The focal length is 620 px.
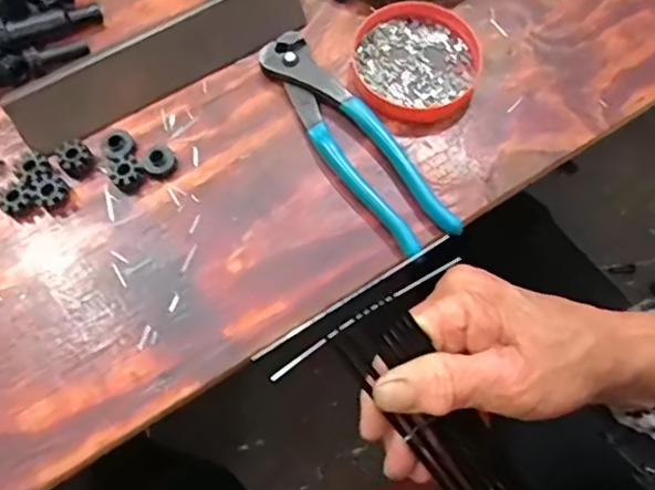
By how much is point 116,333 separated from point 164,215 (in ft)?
0.233

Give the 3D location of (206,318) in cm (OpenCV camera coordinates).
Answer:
(-6.6, 3.9, 34.2)

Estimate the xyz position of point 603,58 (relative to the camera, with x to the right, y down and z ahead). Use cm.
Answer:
(18.4, -12.5, 40.3)

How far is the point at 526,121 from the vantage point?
0.388m

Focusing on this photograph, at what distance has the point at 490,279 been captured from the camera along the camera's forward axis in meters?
0.284

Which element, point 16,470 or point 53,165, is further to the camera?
point 53,165

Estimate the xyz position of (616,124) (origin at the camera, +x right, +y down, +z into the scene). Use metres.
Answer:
(0.184, -0.077, 0.387)

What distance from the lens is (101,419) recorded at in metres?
0.323

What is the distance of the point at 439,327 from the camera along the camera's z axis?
0.926ft

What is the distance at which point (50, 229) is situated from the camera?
35.9 centimetres

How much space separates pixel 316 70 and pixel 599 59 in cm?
18.9

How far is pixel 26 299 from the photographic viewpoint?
0.345m

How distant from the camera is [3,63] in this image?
37.7cm

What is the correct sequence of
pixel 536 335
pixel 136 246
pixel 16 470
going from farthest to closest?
pixel 136 246 > pixel 16 470 > pixel 536 335

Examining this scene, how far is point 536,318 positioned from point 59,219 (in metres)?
0.266

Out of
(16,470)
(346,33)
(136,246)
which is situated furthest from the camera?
(346,33)

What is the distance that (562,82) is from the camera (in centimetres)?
39.9

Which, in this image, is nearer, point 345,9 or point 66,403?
point 66,403

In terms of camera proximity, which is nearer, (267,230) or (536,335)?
(536,335)

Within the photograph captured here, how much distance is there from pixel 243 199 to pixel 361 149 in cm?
7.8

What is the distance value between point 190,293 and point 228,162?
0.273ft

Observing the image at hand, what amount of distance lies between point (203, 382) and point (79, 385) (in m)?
0.064

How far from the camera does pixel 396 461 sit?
0.304 meters
